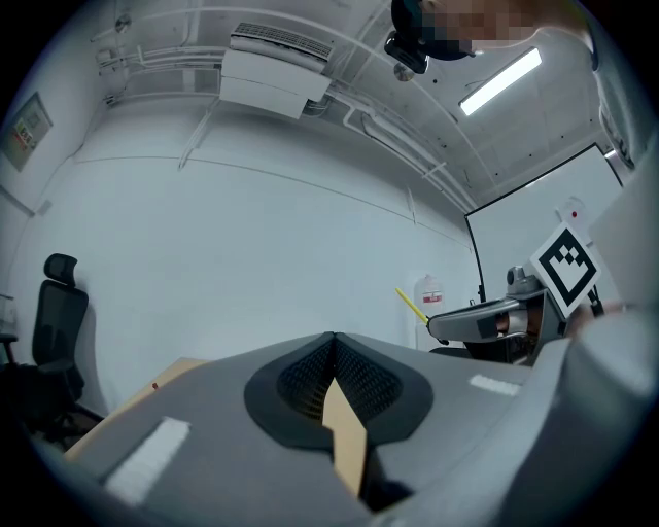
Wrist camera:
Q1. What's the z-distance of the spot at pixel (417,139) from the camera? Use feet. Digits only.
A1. 4.7

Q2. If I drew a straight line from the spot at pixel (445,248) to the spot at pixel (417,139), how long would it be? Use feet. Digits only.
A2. 5.5

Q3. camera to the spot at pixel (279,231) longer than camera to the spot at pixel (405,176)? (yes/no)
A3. No

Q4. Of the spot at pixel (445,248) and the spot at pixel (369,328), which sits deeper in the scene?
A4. spot at pixel (445,248)

